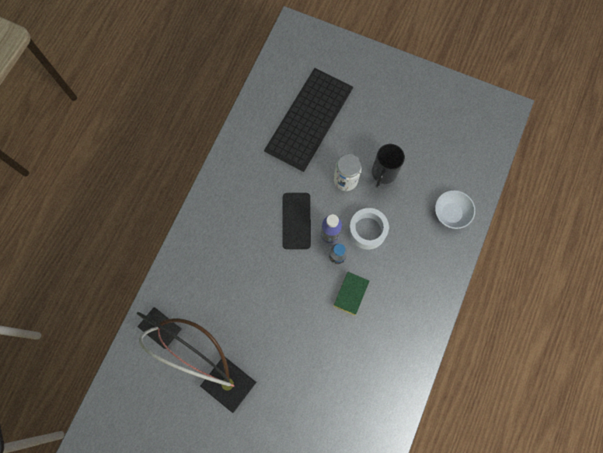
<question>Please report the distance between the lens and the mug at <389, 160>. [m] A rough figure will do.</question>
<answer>1.6 meters</answer>
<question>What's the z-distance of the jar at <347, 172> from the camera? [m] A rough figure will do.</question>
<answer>1.5 meters</answer>
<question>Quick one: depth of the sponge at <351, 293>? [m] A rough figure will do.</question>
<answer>1.5 meters</answer>
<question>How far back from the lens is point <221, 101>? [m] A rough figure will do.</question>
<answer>2.4 meters</answer>
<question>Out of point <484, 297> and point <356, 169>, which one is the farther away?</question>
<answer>Point <484, 297></answer>
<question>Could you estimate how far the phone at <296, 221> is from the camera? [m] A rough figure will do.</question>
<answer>1.5 meters</answer>
